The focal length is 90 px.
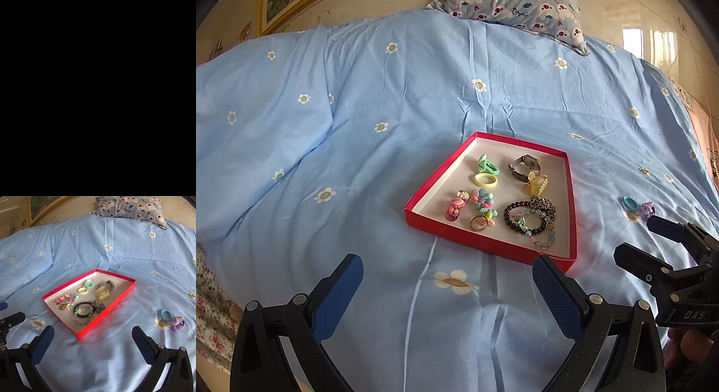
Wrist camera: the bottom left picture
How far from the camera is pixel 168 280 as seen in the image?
32.3cm

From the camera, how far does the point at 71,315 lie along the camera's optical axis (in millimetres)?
241

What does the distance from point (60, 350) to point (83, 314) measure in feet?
0.375

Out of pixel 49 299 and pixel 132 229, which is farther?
pixel 132 229

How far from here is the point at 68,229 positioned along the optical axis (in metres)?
0.627

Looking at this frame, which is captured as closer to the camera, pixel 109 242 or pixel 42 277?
pixel 109 242

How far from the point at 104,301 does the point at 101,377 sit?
206 mm

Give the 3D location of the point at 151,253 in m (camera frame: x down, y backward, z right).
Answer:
(-0.243, -0.451, 0.322)

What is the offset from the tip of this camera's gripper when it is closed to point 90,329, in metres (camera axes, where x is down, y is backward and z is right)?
(0.034, -0.064, -0.010)

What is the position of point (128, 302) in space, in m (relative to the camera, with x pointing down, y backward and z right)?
(0.026, -0.262, 0.090)

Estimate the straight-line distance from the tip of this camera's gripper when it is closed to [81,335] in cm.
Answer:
6.9

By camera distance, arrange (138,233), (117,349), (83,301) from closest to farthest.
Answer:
(117,349) → (83,301) → (138,233)

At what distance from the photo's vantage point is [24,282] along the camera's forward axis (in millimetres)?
535

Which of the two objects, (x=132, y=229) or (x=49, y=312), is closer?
(x=49, y=312)

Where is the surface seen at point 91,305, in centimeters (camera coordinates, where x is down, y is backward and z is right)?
(3.4, -26.9, -1.9)

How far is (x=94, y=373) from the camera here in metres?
0.107

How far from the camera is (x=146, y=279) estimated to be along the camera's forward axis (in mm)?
343

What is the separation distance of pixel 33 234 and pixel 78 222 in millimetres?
518

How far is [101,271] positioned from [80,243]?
362 mm

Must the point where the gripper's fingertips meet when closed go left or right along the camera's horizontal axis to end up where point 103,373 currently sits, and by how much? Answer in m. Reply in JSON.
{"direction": "right", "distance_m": 0.018}

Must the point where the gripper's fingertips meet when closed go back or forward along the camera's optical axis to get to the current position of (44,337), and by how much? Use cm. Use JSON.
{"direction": "back", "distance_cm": 5.5}

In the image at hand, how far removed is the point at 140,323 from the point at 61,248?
82.0 cm

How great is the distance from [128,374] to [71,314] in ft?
0.664

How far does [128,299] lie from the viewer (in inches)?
10.94

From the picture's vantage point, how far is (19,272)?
522 millimetres

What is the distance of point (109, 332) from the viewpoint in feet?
0.592

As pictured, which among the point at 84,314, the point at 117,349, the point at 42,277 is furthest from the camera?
the point at 42,277
